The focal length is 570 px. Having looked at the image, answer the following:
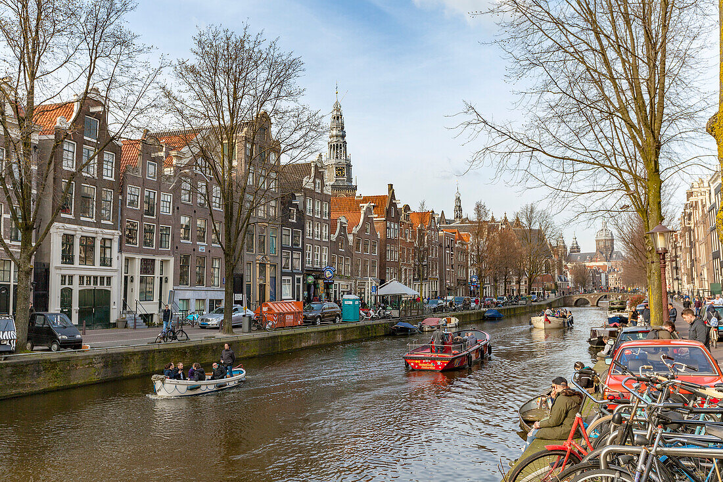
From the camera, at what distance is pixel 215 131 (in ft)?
115

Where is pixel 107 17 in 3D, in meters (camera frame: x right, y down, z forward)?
(-10.68, -9.40, 24.11)

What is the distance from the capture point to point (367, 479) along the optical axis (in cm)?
1219

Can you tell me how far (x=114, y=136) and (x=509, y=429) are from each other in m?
19.4

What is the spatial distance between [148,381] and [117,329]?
15180 millimetres

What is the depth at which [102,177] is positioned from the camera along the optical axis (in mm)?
40344

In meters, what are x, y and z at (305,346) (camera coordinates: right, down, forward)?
(-3.75, 7.01, 38.22)

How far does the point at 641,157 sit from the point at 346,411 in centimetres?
1219

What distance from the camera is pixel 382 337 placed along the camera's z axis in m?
47.3

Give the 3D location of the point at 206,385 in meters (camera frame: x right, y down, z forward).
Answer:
(-5.92, 5.50, 21.92)

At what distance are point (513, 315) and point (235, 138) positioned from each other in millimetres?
54999

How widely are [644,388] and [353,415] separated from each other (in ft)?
38.8

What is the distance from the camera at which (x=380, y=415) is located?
18.2m

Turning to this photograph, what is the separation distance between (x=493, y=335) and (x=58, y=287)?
110ft

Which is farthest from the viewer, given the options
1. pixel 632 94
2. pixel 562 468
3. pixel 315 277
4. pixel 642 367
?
pixel 315 277

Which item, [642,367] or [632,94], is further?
[632,94]

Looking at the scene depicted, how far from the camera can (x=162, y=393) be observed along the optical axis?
835 inches

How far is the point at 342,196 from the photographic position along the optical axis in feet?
261

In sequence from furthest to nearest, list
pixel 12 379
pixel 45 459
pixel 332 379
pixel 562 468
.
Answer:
1. pixel 332 379
2. pixel 12 379
3. pixel 45 459
4. pixel 562 468

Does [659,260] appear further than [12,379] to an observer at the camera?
No

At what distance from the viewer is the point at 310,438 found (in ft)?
50.9

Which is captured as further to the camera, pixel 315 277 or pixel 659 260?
pixel 315 277

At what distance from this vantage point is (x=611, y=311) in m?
64.4
